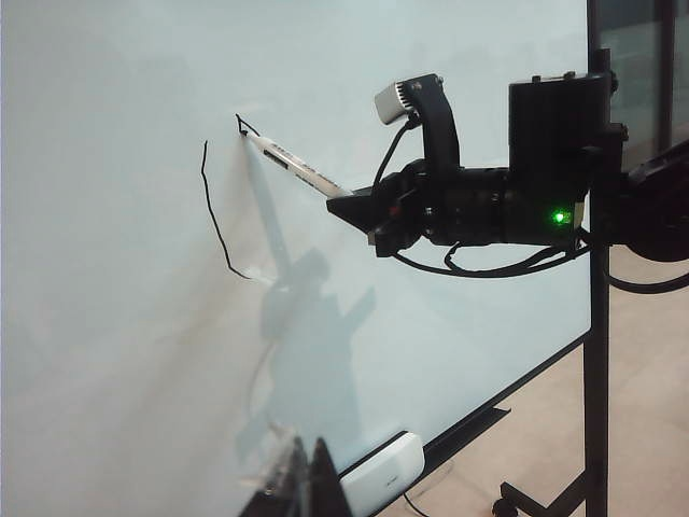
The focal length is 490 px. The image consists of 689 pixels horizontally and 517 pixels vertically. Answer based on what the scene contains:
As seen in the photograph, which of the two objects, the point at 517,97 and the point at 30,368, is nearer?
the point at 517,97

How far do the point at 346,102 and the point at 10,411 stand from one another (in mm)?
410

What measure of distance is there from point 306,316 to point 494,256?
31.2 centimetres

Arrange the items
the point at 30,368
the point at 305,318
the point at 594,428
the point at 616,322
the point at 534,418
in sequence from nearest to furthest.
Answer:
the point at 30,368
the point at 305,318
the point at 594,428
the point at 534,418
the point at 616,322

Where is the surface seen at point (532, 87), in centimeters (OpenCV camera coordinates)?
(11.4, -11.0, 31.4)

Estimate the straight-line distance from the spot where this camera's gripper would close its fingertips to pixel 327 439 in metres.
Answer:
0.522

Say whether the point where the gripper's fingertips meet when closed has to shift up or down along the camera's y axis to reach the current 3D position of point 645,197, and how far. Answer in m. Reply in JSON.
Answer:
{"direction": "up", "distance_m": 0.077}

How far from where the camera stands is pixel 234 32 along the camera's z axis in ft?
1.426

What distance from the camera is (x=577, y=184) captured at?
0.315 meters

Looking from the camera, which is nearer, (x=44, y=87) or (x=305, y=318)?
(x=44, y=87)

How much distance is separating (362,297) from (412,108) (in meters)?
0.271

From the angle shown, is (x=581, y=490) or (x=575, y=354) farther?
(x=575, y=354)

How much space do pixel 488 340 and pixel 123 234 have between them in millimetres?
527

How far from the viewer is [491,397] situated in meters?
0.763

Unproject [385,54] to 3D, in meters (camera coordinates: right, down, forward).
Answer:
(0.035, -0.223, 0.532)

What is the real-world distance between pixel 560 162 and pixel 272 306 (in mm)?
312

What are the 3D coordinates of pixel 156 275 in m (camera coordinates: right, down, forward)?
(-0.176, 0.014, 0.436)

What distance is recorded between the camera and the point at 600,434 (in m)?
1.000

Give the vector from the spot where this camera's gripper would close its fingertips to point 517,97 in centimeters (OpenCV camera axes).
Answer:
(11.7, -14.5, 22.8)

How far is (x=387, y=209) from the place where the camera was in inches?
15.05

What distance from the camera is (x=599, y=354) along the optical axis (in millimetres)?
933

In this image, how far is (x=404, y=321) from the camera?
0.624 metres

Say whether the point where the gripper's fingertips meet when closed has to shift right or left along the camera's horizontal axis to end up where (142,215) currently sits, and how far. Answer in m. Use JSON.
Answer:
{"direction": "left", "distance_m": 0.172}

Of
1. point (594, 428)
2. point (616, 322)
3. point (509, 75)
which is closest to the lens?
point (509, 75)

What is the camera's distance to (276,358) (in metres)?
0.524

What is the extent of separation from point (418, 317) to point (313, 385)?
0.546 feet

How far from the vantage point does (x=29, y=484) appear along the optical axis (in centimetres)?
40.7
